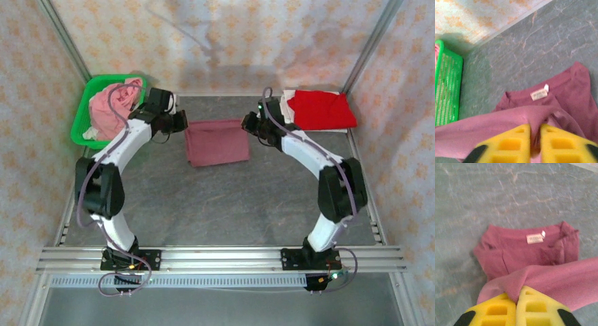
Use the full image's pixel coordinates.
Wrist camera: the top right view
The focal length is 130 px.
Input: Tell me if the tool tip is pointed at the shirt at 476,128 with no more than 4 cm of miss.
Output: nope
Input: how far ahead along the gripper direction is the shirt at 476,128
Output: about 3.6 cm
